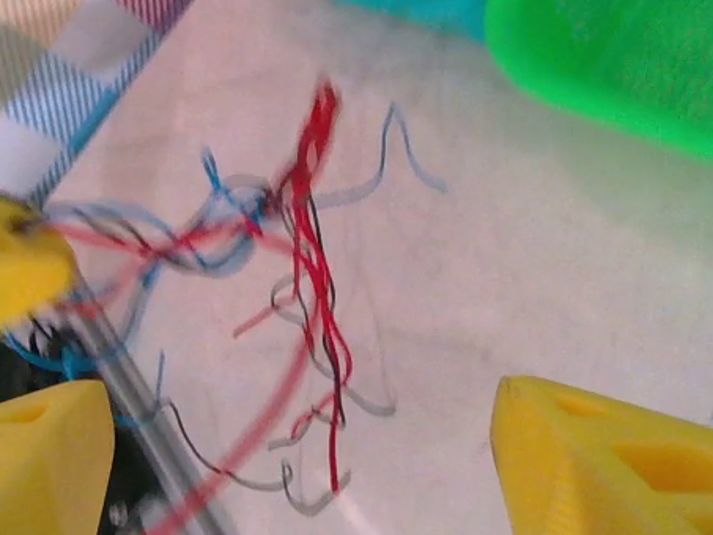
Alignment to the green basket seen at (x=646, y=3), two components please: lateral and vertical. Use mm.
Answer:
219 to the right and 1 up
